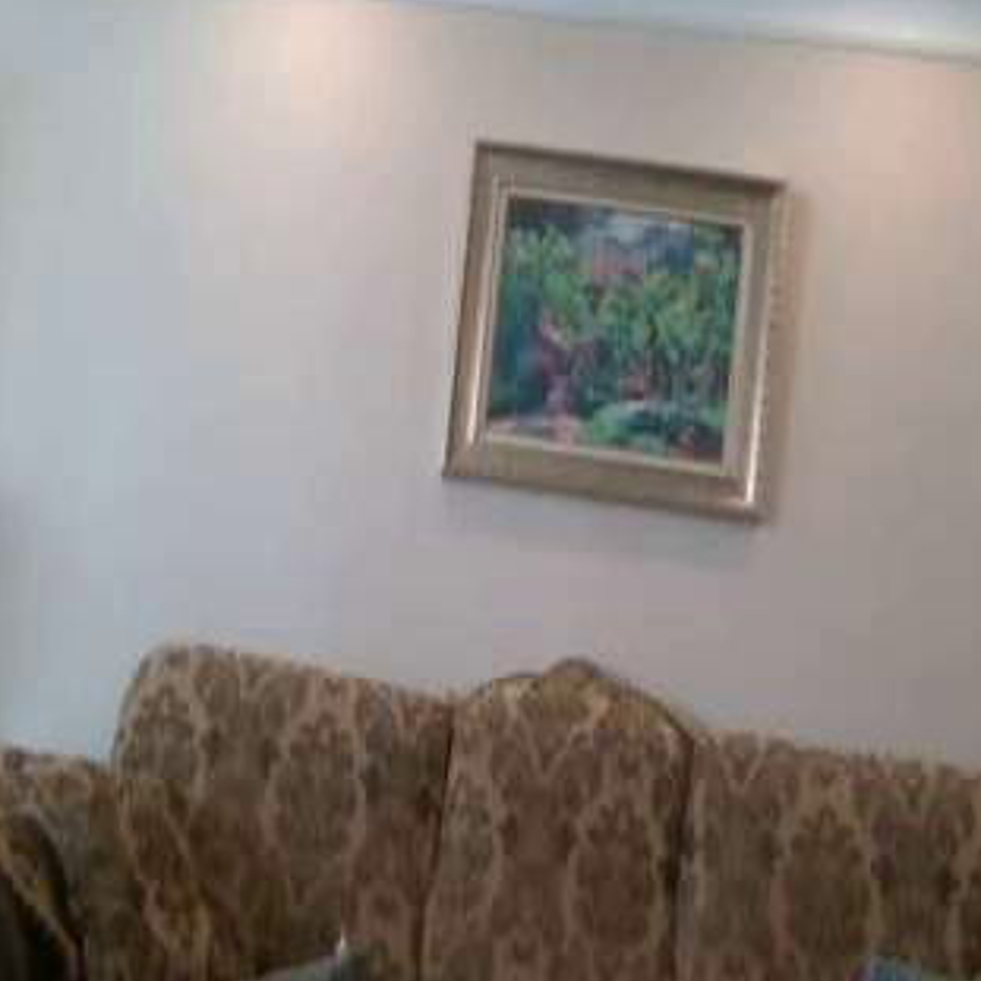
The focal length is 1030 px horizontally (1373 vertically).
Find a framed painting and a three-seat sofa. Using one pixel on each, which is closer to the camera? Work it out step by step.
Framed painting: pixel (613, 332), depth ≈ 258.8 cm
Three-seat sofa: pixel (544, 862), depth ≈ 219.5 cm
Compare the depths: 219.5 < 258.8
Closer: three-seat sofa
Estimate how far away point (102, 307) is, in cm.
269.0
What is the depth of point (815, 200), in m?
2.59
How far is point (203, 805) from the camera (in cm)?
223.1
